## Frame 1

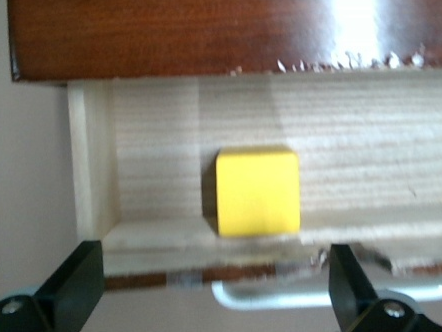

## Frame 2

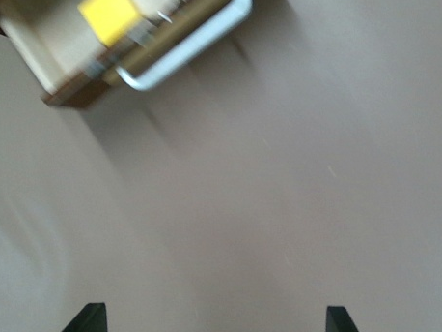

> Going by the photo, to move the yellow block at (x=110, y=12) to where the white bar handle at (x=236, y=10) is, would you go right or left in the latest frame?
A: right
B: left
A: right
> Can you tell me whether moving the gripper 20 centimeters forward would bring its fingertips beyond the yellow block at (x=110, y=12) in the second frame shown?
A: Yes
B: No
B: No
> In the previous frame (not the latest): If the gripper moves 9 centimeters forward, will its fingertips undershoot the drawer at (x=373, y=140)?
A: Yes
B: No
A: Yes
